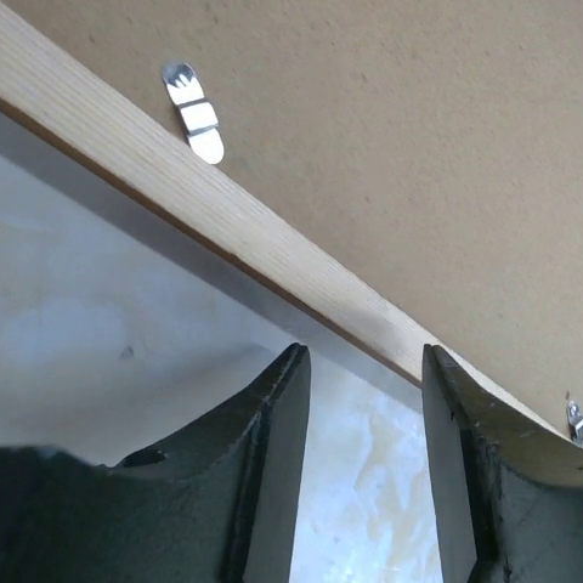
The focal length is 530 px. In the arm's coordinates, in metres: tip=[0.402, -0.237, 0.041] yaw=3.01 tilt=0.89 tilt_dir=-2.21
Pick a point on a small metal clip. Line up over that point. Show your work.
Small metal clip: at (187, 96)
Spot straight below the gripper: (349, 352)
Gap right in the picture ≈ -0.046 m
Gap up in the picture ≈ 0.068 m
Picture right, in the arm's axes = (cos(yaw), sin(yaw)) = (cos(3.01), sin(3.01)) = (-0.991, 0.131)
Picture up, in the arm's axes = (-sin(yaw), cos(yaw)) = (-0.131, -0.991)
Move = gap right × picture right + gap up × picture up = -0.046 × (-0.991, 0.131) + 0.068 × (-0.131, -0.991) = (0.037, -0.073) m
New position = tip + move = (0.402, -0.237) + (0.037, -0.073) = (0.439, -0.310) m
Length of the move = √(0.037² + (-0.073)²) = 0.082 m
Lined up before the move (within 0.02 m)? 0.082 ≥ 0.02, so no
